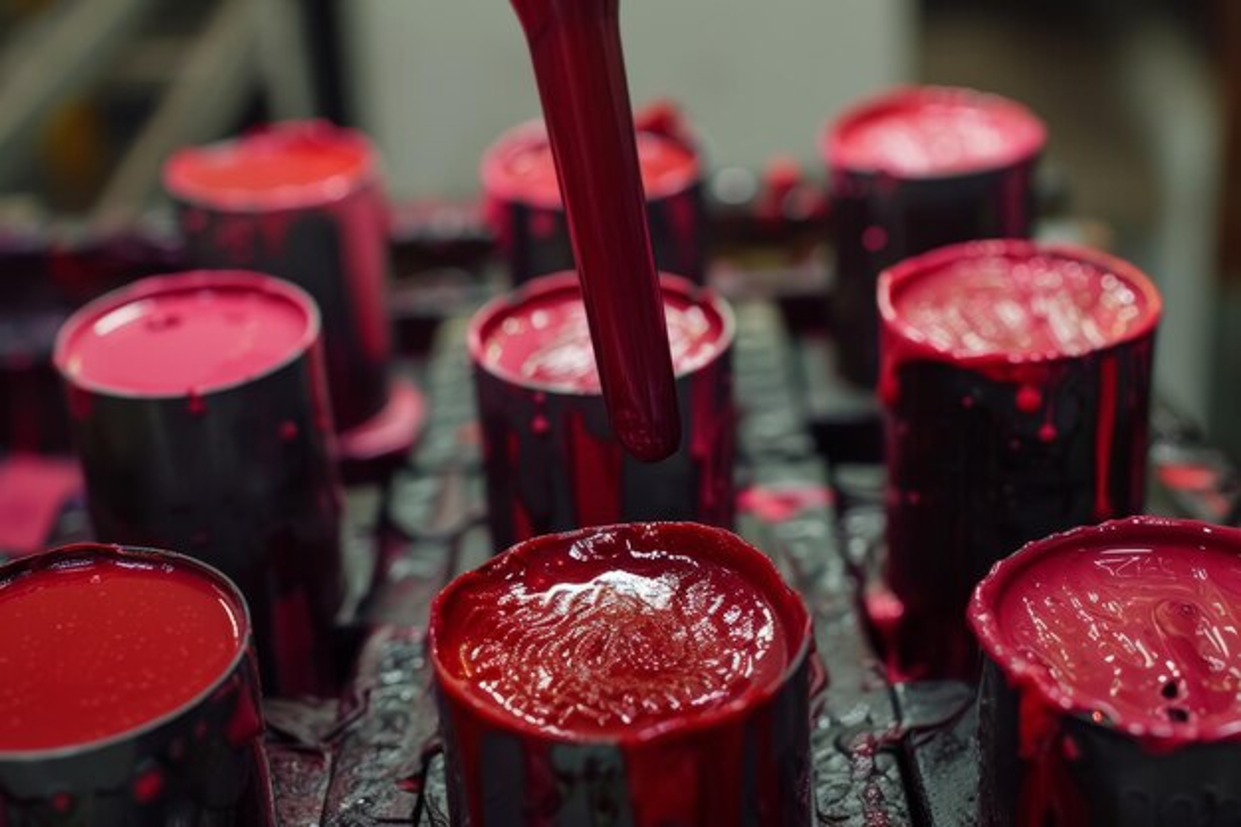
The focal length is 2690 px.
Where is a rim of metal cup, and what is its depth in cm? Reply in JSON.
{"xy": [669, 724], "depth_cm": 54.9}
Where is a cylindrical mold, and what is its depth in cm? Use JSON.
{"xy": [1002, 419], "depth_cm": 65.2}
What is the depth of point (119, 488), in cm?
67.9
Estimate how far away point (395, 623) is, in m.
0.720
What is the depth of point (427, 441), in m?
0.817
